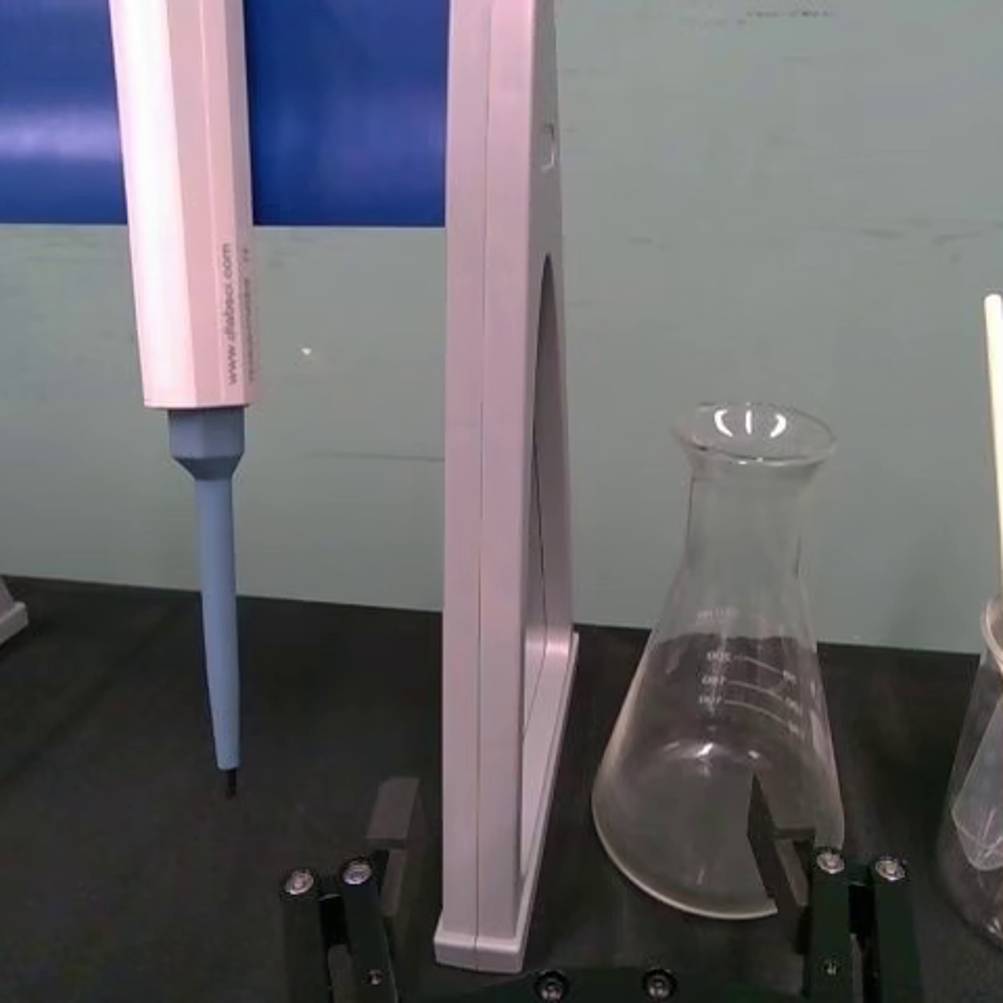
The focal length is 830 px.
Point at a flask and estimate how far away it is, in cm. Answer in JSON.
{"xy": [730, 690], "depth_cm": 22.7}
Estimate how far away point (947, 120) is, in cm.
50.5
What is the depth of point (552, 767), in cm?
29.4
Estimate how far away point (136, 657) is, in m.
0.388
